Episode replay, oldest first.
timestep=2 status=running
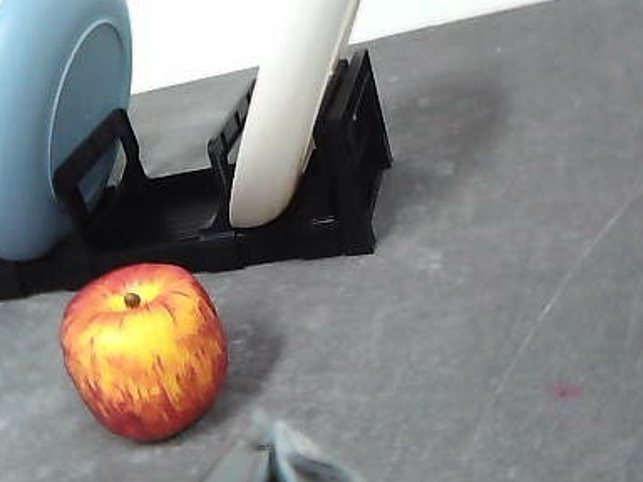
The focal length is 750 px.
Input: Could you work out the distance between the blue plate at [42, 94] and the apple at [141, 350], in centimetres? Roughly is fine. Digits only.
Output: 17
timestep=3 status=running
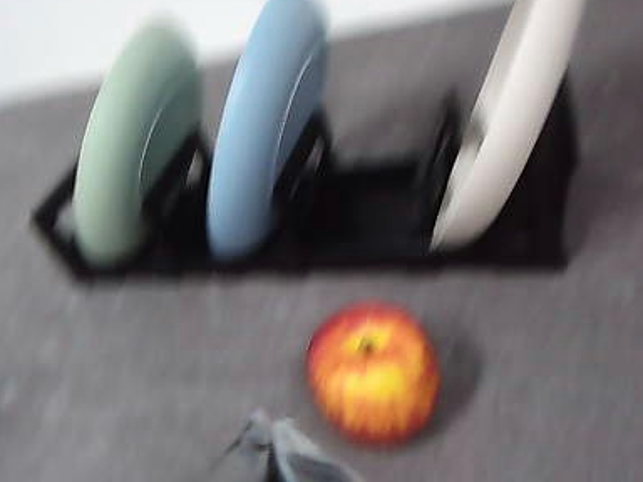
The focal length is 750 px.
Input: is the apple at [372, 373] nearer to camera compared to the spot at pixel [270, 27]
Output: Yes
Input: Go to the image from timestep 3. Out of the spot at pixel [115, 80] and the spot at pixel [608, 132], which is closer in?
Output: spot at pixel [115, 80]
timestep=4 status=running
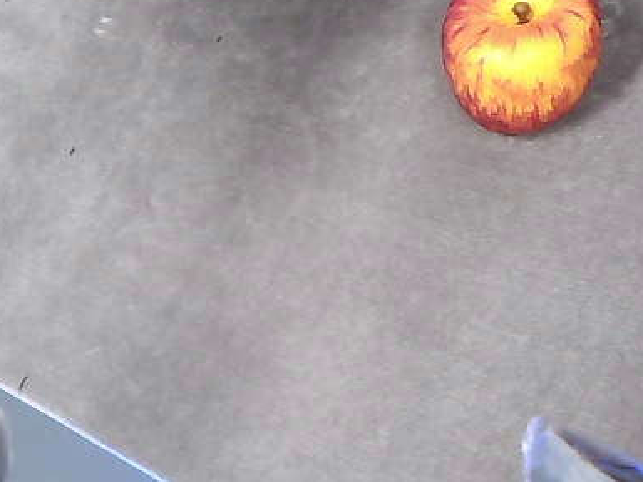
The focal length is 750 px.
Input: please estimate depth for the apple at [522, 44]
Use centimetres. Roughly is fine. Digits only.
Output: 34
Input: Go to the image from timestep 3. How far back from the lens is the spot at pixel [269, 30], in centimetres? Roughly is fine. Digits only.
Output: 44
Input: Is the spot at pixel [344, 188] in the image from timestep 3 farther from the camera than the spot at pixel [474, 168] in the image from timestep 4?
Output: Yes
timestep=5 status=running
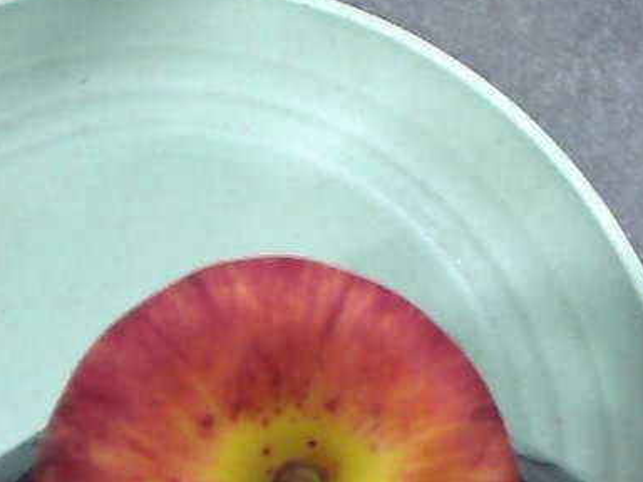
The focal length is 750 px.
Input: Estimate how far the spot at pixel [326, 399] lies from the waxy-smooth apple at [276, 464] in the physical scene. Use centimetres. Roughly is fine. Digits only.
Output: 1
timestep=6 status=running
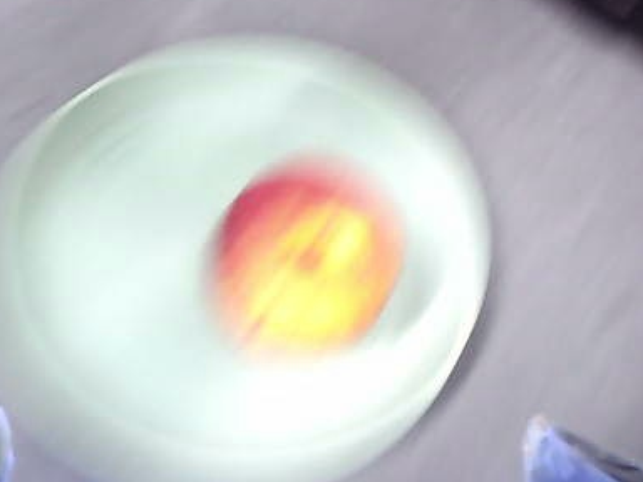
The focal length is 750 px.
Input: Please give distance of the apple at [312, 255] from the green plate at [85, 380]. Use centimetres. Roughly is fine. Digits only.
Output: 12
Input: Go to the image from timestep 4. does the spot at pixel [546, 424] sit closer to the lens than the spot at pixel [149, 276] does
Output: Yes
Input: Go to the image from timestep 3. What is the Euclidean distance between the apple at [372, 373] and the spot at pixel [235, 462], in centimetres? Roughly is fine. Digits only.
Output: 27
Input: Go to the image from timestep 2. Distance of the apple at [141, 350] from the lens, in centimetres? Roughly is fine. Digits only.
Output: 30
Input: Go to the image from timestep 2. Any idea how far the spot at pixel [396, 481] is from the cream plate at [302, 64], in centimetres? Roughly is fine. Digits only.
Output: 19
